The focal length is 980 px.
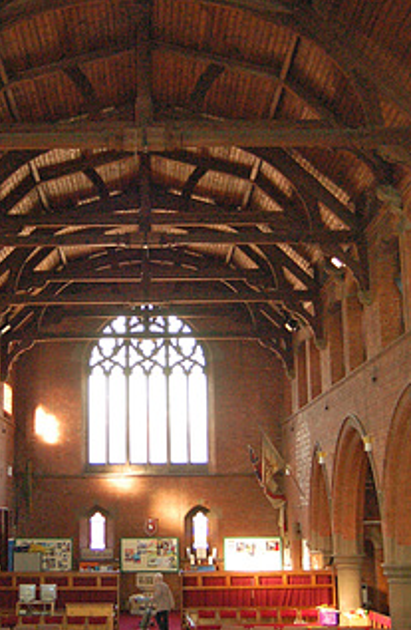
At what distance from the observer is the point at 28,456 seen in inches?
1025

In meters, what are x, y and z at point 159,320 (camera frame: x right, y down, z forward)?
(-1.24, 0.16, 26.42)

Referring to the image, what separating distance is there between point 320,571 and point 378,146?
9.97 m

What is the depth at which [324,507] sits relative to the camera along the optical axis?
21.5 metres

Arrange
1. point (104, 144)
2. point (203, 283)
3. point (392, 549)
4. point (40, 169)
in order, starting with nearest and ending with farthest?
point (104, 144) < point (392, 549) < point (40, 169) < point (203, 283)

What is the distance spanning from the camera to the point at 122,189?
66.5 feet

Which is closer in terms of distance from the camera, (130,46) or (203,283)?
(130,46)

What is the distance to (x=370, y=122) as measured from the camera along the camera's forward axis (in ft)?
39.4

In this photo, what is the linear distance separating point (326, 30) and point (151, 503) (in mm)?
16900

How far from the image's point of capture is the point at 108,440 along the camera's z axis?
26.4 m

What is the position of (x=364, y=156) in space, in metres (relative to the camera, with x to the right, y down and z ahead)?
(2.18, -2.19, 13.57)

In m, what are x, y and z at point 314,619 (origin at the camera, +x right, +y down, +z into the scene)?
(1.95, 5.46, 17.92)

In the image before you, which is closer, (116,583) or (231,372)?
(116,583)

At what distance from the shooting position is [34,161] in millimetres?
16903

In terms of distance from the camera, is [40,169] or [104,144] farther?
[40,169]

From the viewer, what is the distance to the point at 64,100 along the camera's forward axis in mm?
15006

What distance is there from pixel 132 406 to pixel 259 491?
4063mm

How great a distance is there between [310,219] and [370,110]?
171 inches

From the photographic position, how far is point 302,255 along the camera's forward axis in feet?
65.8

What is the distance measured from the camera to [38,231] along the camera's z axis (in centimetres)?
2125

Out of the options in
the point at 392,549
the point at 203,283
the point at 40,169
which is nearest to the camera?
the point at 392,549

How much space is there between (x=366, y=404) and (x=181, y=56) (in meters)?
6.43

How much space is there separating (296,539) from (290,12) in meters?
15.3
